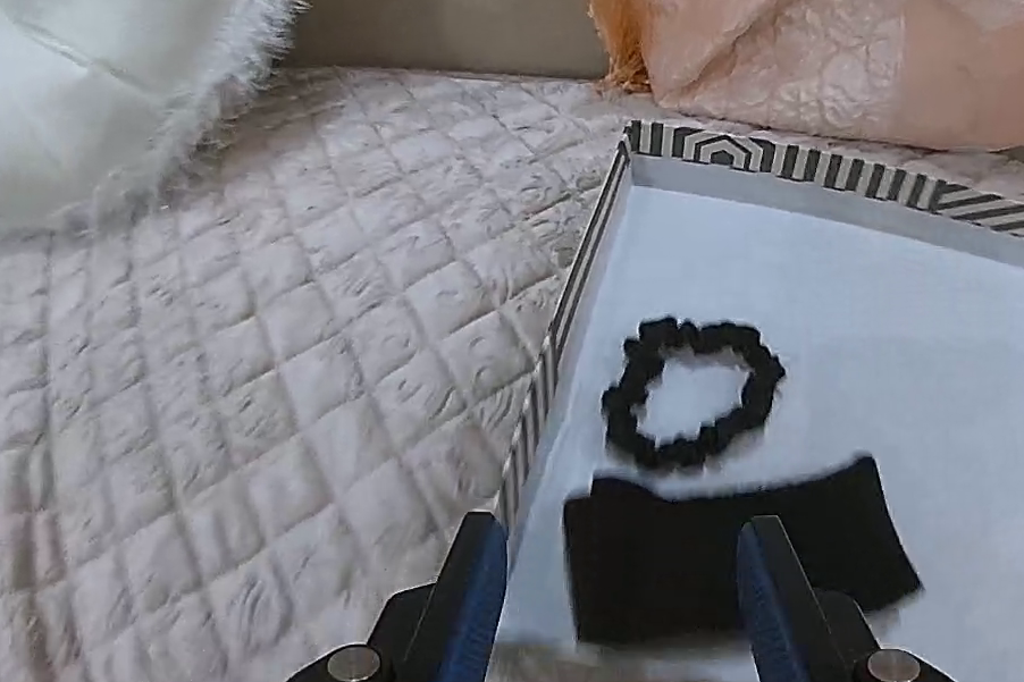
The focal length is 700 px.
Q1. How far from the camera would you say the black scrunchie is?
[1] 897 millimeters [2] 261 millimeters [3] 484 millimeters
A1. [2] 261 millimeters

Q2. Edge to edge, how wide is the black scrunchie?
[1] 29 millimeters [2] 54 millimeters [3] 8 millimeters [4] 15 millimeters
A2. [2] 54 millimeters

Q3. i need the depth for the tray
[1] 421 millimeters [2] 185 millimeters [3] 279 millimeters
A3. [3] 279 millimeters

